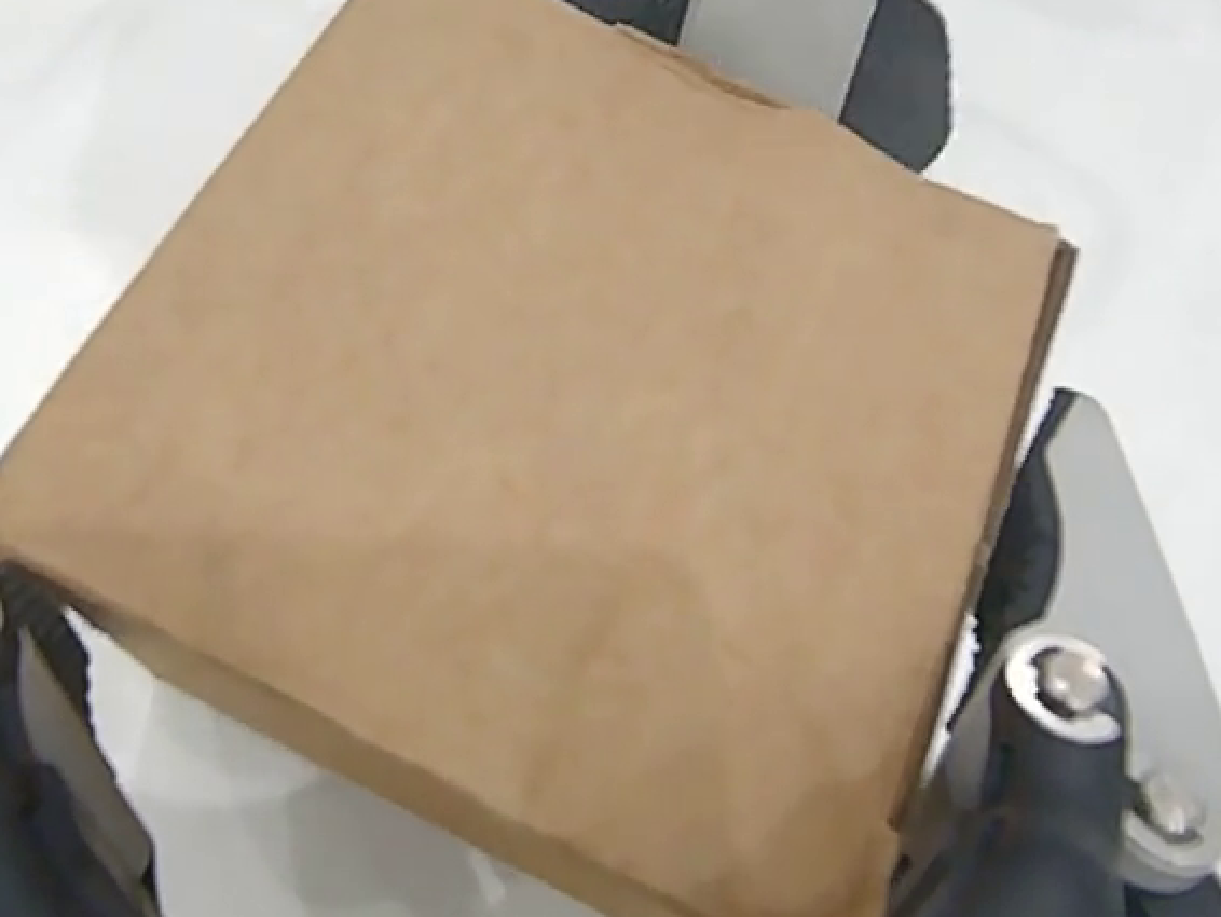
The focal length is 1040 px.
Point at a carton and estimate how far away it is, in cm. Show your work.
Position in the image: (542, 488)
Endpoints: (159, 246), (953, 629)
Size in pixels = √((953 - 159)² + (629 - 246)²) = 882 px
True size ≈ 8.3 cm
Depth = focal length × true size / size in pixels = 1040 × 8.3 / 882 = 9.8 cm
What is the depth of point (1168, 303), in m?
0.21
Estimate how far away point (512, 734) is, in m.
0.09
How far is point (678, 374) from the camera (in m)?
0.10
